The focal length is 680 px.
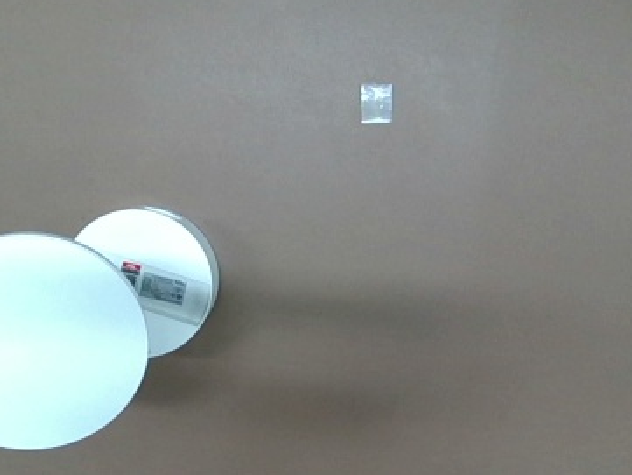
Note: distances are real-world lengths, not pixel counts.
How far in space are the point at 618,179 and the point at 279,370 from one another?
31.7 centimetres

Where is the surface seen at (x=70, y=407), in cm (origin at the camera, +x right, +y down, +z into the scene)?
(-13.0, 9.0, 35.0)

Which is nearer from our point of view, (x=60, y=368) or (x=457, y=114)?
(x=60, y=368)

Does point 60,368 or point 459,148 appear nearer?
point 60,368

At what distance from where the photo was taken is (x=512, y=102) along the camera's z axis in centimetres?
54.4

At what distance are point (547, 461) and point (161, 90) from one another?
1.470 ft

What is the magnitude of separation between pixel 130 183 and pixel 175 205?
40 mm

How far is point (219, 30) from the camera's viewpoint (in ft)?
1.747

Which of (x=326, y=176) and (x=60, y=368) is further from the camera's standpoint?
(x=326, y=176)

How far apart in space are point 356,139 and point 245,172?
91 millimetres

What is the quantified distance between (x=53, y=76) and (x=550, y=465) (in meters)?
0.524

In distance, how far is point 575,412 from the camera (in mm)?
576

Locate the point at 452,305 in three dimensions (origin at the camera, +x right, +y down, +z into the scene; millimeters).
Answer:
(113, 57, 563)

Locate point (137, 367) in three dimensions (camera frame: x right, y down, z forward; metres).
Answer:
(-0.094, 0.068, 0.353)

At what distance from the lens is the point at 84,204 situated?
21.49 inches

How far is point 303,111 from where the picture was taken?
0.541 meters

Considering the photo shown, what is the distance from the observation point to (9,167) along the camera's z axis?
54.1 cm

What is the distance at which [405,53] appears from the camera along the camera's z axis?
0.538 metres

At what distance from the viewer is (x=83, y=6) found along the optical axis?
528mm

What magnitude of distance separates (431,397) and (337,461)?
99 millimetres

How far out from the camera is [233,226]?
1.807ft
